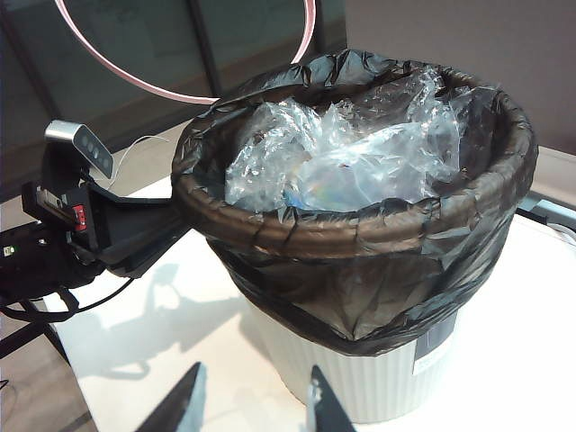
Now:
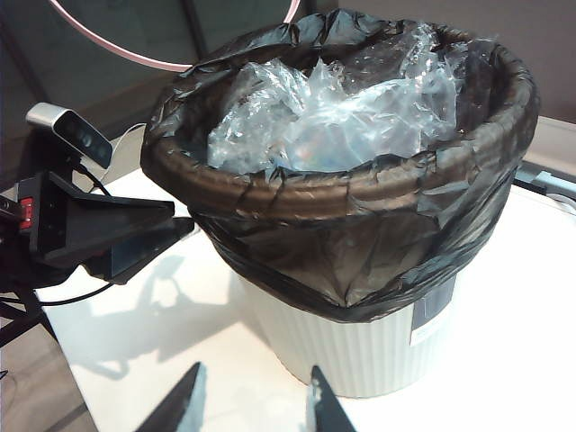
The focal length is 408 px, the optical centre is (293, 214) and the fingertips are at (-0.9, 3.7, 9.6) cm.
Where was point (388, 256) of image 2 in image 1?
[395, 293]
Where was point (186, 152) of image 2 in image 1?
[204, 188]
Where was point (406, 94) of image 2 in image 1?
[412, 140]
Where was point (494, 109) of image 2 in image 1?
[495, 156]
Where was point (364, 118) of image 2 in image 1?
[372, 160]
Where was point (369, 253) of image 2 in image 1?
[376, 290]
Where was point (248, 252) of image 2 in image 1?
[263, 282]
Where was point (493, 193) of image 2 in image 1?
[494, 235]
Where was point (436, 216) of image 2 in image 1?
[440, 259]
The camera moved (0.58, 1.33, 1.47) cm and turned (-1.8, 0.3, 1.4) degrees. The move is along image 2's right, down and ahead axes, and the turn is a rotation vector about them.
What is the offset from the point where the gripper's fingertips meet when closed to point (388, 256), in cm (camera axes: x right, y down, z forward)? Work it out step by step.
In image 1: (395, 293)
Lens distortion: small
Without the rotation = (395, 293) rotated by (1.8, -0.3, -1.4) degrees = (394, 277)
Disparity in y = 277 - 256 = 21 px
Pixels from centre = 277 - 214 = 63 px
Depth = (focal length × move down - pixels from centre × move ahead) / disparity = (408 × 1.33 - 63 × 1.47) / 21 = (542.64 - 92.61) / 21 = 450.03 / 21 = 21.4 cm
Right of the camera = (x - centre x) × depth / focal length = (388 - 293) × 21.4 / 408 = 5.0 cm
Down from the camera = (y - centre y) × depth / focal length = (256 - 214) × 21.4 / 408 = 2.2 cm
Offset = (right, down, depth) - fingertips = (5.0, 2.2, 21.4) - (-0.9, 3.7, 9.6) = (5.9, -1.5, 11.8) cm
Between the fingers? no
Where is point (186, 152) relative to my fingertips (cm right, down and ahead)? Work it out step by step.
In image 1: (204, 188)
Lens distortion: small
Without the rotation = (204, 188) rotated by (1.8, -0.3, -1.4) degrees = (201, 177)
Disparity in y = 177 - 152 = 25 px
Pixels from centre = 177 - 214 = -37 px
Depth = (focal length × move down - pixels from centre × move ahead) / disparity = (408 × 1.33 - (-37) × 1.47) / 25 = (542.64 - (-54.39)) / 25 = 597.03 / 25 = 23.9 cm
Right of the camera = (x - centre x) × depth / focal length = (186 - 293) × 23.9 / 408 = -6.3 cm
Down from the camera = (y - centre y) × depth / focal length = (152 - 214) × 23.9 / 408 = -3.6 cm
Offset = (right, down, depth) - fingertips = (-6.3, -3.6, 23.9) - (-0.9, 3.7, 9.6) = (-5.4, -7.3, 14.3) cm
Between the fingers? no
